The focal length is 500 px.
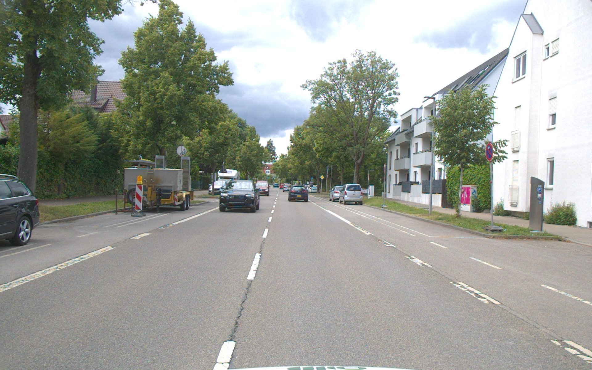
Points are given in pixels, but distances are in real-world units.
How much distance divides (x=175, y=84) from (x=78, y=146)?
846 cm

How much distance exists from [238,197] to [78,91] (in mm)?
9518

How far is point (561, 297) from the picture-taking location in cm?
732

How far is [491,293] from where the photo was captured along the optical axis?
24.7 ft

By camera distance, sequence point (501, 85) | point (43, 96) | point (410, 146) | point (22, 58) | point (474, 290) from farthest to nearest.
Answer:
point (410, 146), point (501, 85), point (43, 96), point (22, 58), point (474, 290)

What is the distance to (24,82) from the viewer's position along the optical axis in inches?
706

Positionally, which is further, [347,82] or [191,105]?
[347,82]

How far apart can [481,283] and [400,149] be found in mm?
51632

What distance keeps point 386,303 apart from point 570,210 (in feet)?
58.5

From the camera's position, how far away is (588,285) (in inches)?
328

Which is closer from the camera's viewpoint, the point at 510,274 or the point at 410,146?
the point at 510,274

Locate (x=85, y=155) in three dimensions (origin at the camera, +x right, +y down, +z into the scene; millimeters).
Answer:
(-11619, -1349, 26850)

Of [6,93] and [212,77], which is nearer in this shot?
[6,93]

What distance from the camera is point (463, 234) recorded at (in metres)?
17.2

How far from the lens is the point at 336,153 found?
202 ft

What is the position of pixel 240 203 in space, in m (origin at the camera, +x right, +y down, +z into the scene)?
(-3.25, 1.12, 26.67)

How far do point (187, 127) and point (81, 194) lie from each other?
7427mm

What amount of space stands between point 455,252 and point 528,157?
1487 centimetres

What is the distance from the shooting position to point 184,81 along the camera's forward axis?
3242 centimetres

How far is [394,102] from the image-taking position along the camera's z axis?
51.9 m

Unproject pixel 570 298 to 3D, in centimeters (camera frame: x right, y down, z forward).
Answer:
(395, 162, 730)

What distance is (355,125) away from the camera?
62840mm

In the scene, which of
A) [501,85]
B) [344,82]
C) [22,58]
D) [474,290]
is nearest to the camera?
[474,290]
